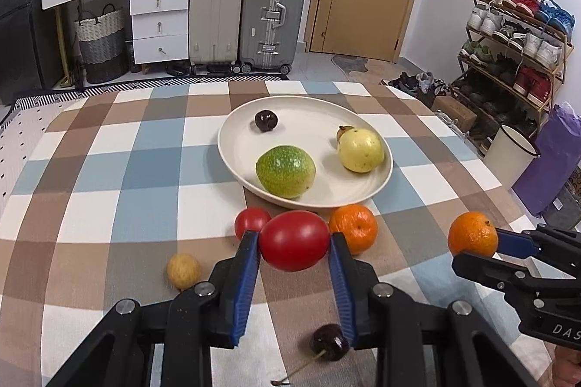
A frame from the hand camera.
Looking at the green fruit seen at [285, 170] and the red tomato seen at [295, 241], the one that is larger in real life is the green fruit.
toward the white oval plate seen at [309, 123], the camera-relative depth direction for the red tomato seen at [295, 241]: farther
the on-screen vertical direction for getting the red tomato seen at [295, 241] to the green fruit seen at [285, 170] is up
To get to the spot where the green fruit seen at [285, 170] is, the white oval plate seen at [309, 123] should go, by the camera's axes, 2.9cm left, 6.2cm down and 13.0cm back.
